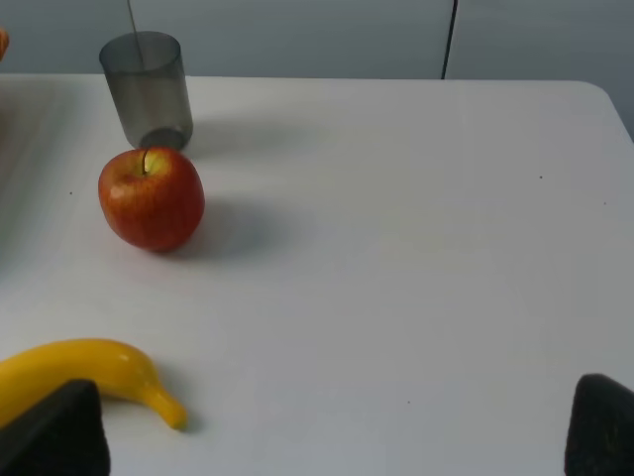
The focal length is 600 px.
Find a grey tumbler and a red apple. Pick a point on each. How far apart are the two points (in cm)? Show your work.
Grey tumbler: at (146, 90), depth ≈ 51.7 cm
Red apple: at (151, 198), depth ≈ 44.7 cm
Difference in the image plane ≈ 9.9 cm
Depth difference = 51.7 − 44.7 = 7.0 cm
Straight-line distance = √(difference in the image plane² + depth difference²) = √(9.9² + 7.0²) = 12.1 cm
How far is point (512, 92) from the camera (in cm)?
64.3
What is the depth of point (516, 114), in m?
0.619
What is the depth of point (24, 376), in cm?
37.2
